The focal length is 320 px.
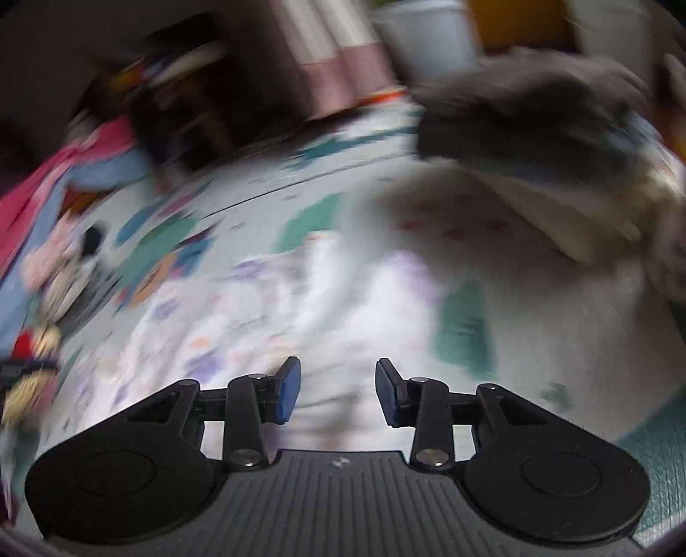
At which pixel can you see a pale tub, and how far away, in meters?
(428, 38), 0.845 meters

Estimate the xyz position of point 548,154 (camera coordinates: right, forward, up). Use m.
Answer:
(0.153, 0.178, 0.098)

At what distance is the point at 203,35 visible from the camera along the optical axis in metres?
1.045

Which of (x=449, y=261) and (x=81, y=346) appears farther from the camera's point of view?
(x=81, y=346)

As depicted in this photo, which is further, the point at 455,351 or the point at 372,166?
the point at 372,166

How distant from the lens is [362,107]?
100.6 cm

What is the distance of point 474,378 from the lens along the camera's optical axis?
0.211 m

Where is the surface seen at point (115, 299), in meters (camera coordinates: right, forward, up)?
(-0.530, 0.626, -0.024)

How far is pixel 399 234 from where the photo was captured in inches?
14.92

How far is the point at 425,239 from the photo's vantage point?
1.157 ft

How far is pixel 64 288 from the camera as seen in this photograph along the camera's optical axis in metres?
0.517

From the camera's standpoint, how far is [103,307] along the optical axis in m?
0.625

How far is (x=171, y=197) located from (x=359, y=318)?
122.5 centimetres

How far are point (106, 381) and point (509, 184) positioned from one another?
554mm

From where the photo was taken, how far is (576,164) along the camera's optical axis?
16.0 cm

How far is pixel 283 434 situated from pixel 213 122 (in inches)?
46.64

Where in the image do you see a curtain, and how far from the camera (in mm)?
(335, 64), 714 mm

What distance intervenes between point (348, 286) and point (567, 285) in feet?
0.729

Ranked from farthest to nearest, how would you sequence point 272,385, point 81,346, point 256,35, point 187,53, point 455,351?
point 256,35 > point 187,53 > point 81,346 > point 455,351 > point 272,385
